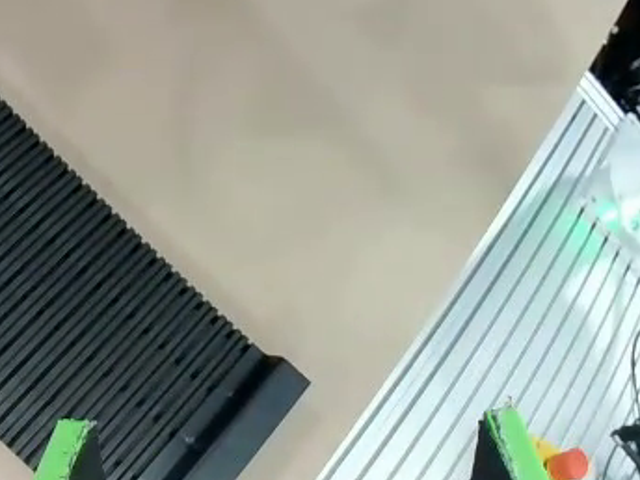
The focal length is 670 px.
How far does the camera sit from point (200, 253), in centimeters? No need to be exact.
I'd estimate 53cm.
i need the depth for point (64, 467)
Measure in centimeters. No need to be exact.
It's roughly 12cm from the lens.
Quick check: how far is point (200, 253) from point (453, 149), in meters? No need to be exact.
Estimated: 0.29m.
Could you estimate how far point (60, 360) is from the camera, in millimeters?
The camera is 443mm from point (60, 360).
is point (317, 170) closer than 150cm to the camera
yes
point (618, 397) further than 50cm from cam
yes
